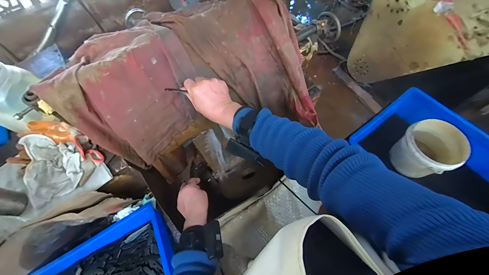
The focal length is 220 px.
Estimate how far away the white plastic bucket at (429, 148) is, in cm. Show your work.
Endpoints: (389, 151), (470, 151)
Actual size ≈ 26.8 cm
Size in pixels = 470 − 389 = 81 px
Depth = focal length × actual size / size in pixels = 220 × 26.8 / 81 = 72.8 cm
